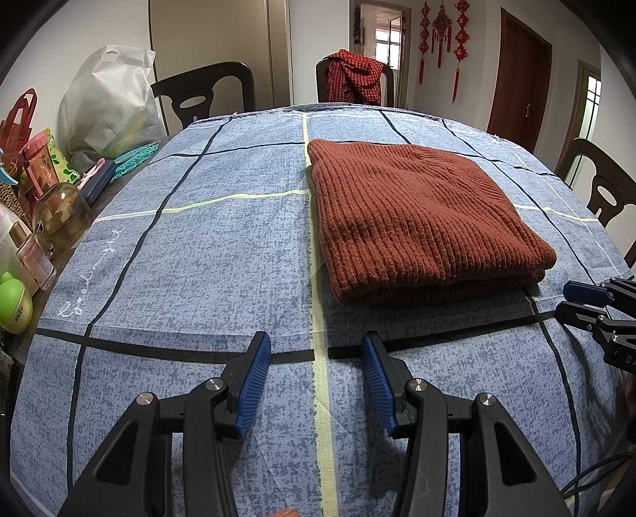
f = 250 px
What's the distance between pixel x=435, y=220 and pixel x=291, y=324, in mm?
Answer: 100mm.
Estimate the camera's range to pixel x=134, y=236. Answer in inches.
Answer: 7.5in.
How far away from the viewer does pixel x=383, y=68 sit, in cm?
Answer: 86.7cm.
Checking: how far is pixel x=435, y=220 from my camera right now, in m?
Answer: 0.124m.
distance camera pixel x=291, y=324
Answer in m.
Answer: 0.132m.
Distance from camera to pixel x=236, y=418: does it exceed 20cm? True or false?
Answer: False.
